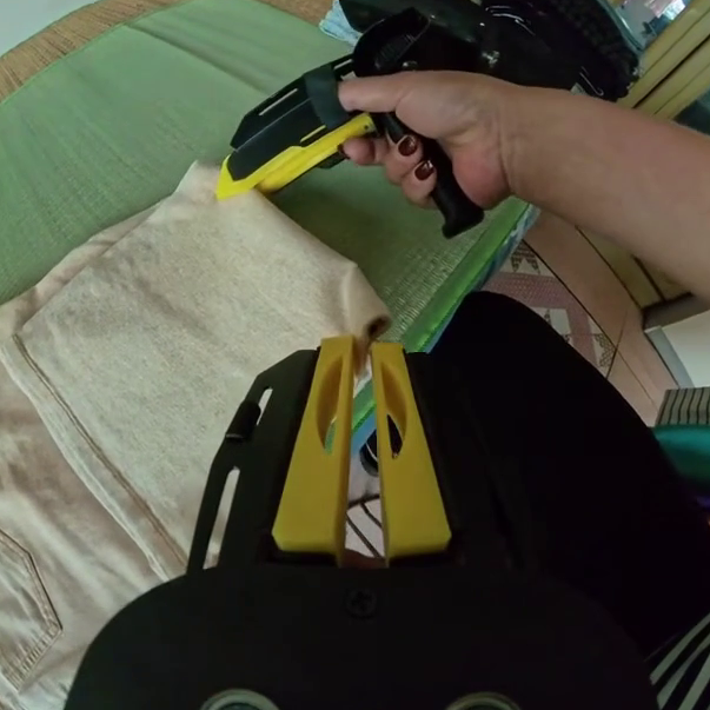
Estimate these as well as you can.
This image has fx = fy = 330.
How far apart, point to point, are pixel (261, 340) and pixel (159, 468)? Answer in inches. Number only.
6.2
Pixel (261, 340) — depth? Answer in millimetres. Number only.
314
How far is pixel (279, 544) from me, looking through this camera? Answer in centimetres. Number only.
6.2
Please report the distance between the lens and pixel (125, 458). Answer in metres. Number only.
0.264
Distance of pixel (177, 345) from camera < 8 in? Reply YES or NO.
NO
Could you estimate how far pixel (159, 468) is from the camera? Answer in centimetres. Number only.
26.9
